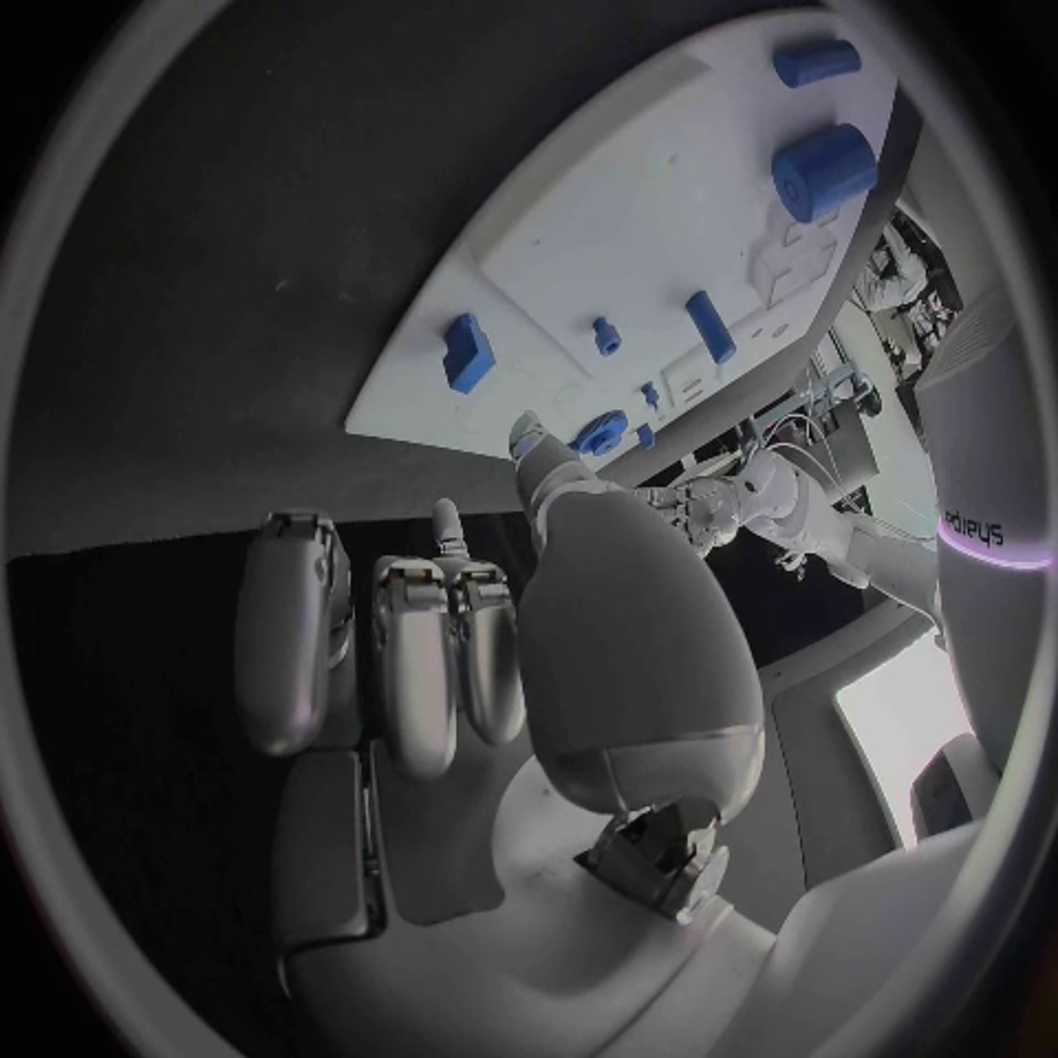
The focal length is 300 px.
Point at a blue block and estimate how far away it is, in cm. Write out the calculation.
Location: (468, 358)
Opposite edges: (453, 322), (477, 384)
Size in the image = sqrt((477 - 453)**2 + (384 - 322)**2) = 66 px
Real size ~ 2.7 cm
Distance = focal length * real size / size in the image = 300 * 2.7 / 66 = 12.3 cm
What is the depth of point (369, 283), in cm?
9.8
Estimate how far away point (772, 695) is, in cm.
155.0
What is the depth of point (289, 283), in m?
0.078
